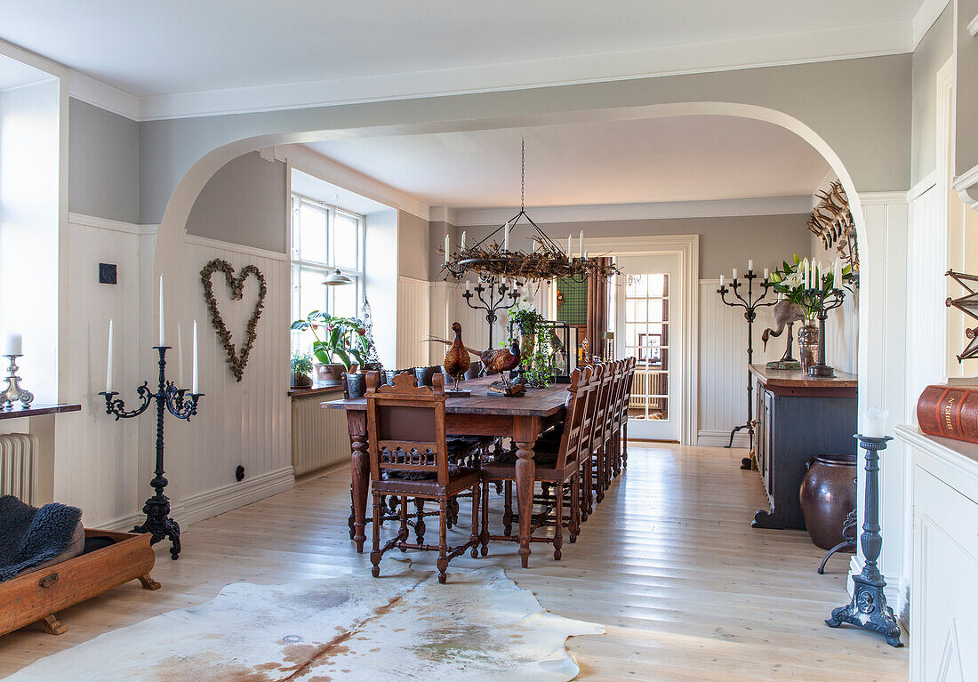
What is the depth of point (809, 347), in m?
4.91
